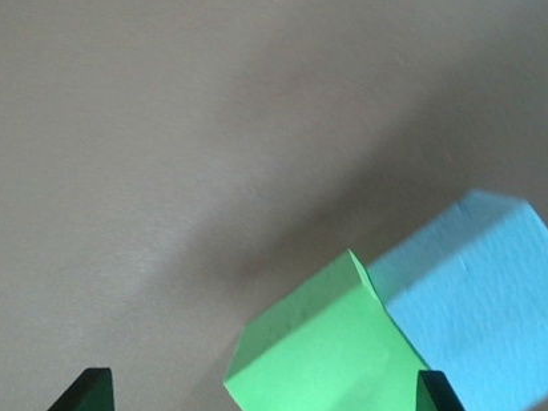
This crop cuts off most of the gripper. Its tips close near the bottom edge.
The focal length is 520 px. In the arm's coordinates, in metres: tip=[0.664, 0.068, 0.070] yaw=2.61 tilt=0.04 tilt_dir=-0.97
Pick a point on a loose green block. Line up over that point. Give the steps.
Loose green block: pixel (326, 406)
Going straight down, the gripper lands at: (269, 380)
Offset right in the image ≈ 0.020 m
Offset up in the image ≈ -0.010 m
Image right, in the arm's axes = (cos(yaw), sin(yaw)) = (cos(2.61), sin(2.61)) = (-0.862, 0.507)
Image up, in the arm's axes = (-sin(yaw), cos(yaw)) = (-0.507, -0.862)
Move = offset right × image right + offset up × image up = 0.020 × (-0.862, 0.507) + (-0.010) × (-0.507, -0.862) = (-0.012, 0.019) m
Goal = tip + move = (0.664, 0.068) + (-0.012, 0.019) = (0.652, 0.087) m
Length of the move = √((-0.012)² + 0.019²) = 0.022 m
Lined up before the move (within 0.02 m)? 0.022 ≥ 0.02, so no
